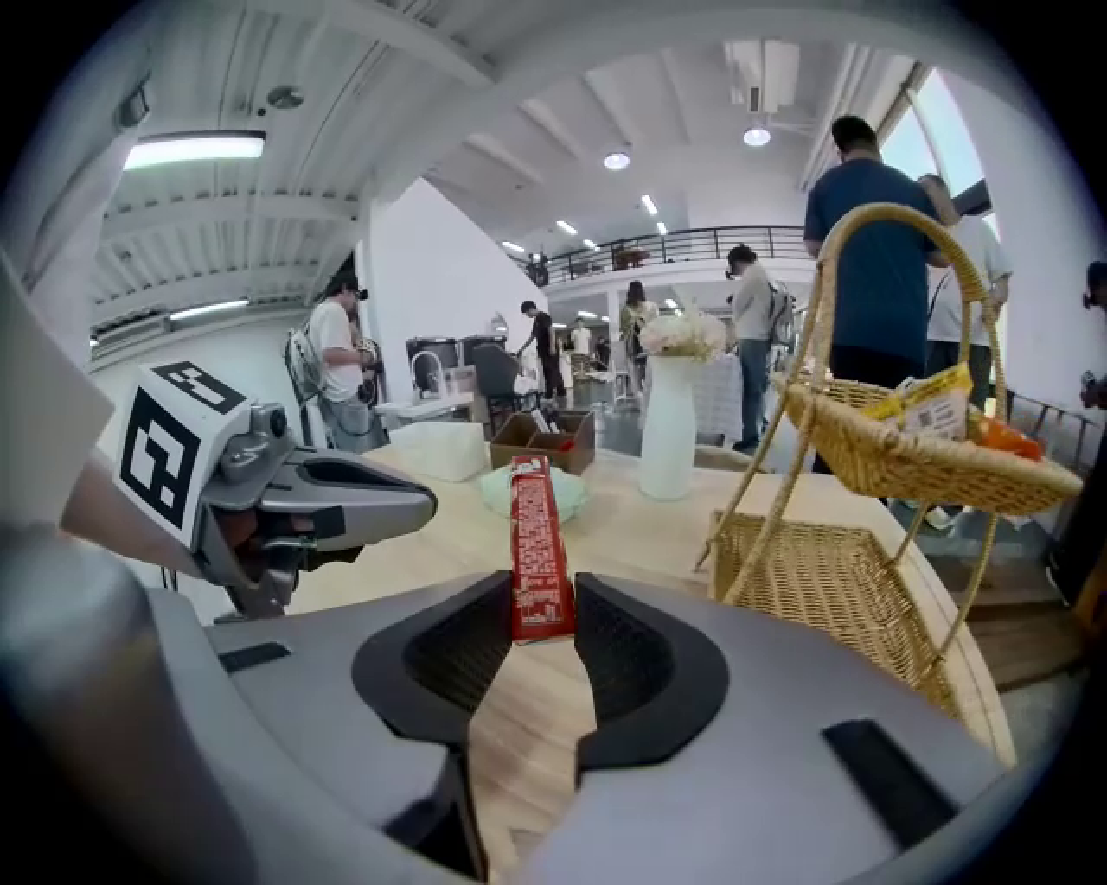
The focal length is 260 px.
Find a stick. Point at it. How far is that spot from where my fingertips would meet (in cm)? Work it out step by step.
Where the fingertips would meet: pixel (534, 567), depth ≈ 10.7 cm
Stick: pixel (537, 553), depth ≈ 11.7 cm
Ahead = object depth − fingertip depth = 11.7 − 10.7 = 1.0 cm
Right of the fingertips ≈ 0.1 cm
Down from the fingertips ≈ -0.2 cm
Total distance = √(ahead² + right² + down²) = √(1.0² + 0.1² + (-0.2)²) = 1.0 cm
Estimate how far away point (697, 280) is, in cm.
425.7
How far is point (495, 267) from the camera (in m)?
3.388
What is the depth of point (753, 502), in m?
0.372
